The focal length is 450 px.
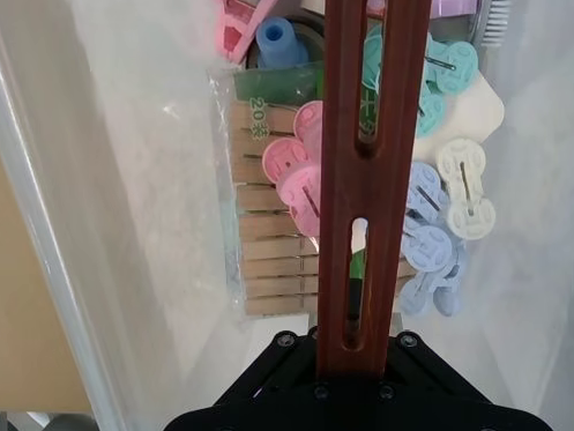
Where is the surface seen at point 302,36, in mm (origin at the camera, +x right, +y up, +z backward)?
(8, 91, -236)

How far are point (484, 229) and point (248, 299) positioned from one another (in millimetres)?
148

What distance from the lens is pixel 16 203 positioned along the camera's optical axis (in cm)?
36.4

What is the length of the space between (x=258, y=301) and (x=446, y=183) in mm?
135

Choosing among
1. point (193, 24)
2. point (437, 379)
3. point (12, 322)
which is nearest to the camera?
point (437, 379)

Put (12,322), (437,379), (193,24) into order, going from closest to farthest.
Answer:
(437,379), (193,24), (12,322)

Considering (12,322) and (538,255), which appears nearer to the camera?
(538,255)

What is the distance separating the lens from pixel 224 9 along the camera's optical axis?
23.0 cm

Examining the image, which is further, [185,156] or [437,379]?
[185,156]

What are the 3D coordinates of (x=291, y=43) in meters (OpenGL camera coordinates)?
(0.003, 0.085, -0.228)

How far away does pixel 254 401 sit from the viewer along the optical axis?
11.8 cm

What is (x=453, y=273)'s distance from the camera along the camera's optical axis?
10.68 inches

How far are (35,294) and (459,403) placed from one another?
1.303 feet

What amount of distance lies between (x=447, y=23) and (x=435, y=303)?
0.542ft

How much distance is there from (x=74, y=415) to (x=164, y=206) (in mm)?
380

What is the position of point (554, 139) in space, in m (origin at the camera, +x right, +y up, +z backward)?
(0.154, 0.044, -0.253)

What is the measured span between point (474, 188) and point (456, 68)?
6.5 cm

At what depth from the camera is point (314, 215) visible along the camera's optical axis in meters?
0.245

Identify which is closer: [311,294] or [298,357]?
[298,357]

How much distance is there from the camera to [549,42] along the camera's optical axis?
0.770 ft

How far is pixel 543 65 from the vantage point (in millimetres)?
240

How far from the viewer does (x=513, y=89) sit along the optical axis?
246mm

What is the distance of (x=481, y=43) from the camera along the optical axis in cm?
23.6
